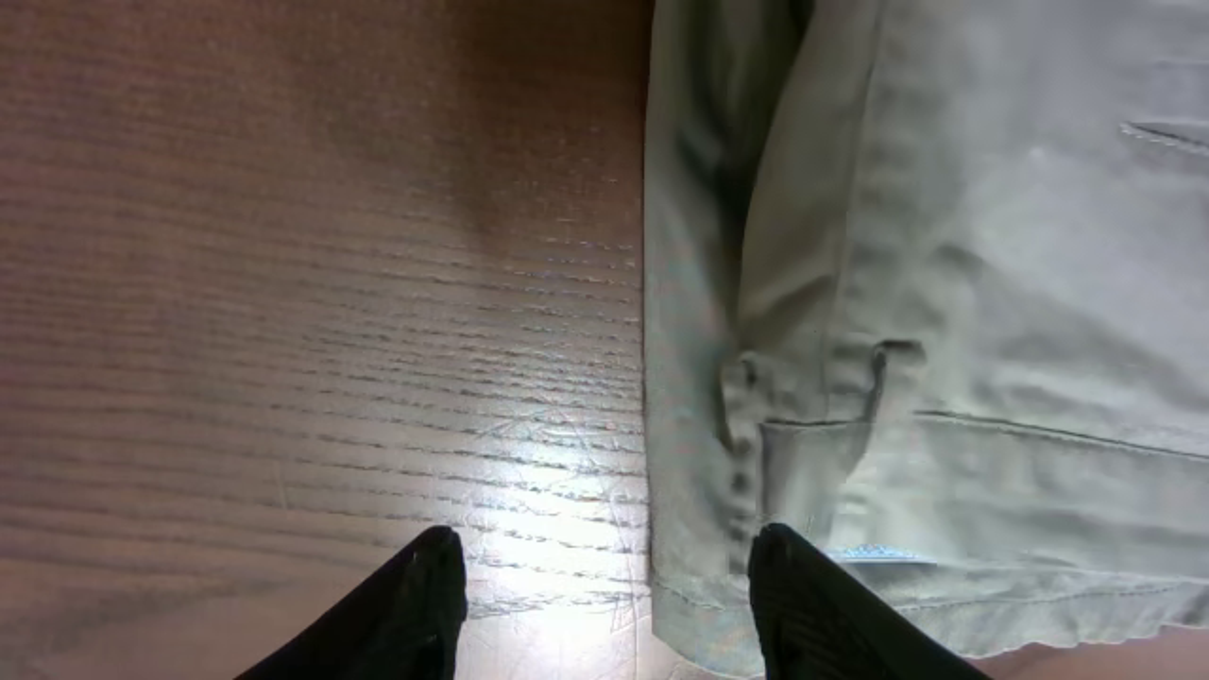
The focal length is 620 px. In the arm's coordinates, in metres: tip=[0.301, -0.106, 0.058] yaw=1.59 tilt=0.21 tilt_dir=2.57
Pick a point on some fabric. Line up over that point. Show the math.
Fabric: at (930, 157)
Where the gripper would land: (574, 396)
Gap right in the image: about 0.082 m
Gap up in the image: about 0.061 m
Image right, in the arm's axes = (cos(yaw), sin(yaw)) = (cos(1.59), sin(1.59)) = (-0.019, 1.000)
Image up, in the arm's axes = (-sin(yaw), cos(yaw)) = (-1.000, -0.019)
Move = gap right * image right + gap up * image up = 0.082 * (-0.019, 1.000) + 0.061 * (-1.000, -0.019) = (-0.063, 0.081) m
Goal = tip + move = (0.301, -0.106) + (-0.063, 0.081) = (0.238, -0.025) m
Distance to move = sqrt((-0.063)^2 + 0.081^2) = 0.103 m
Already lined up (within 0.02 m)? 0.103 >= 0.02, so no
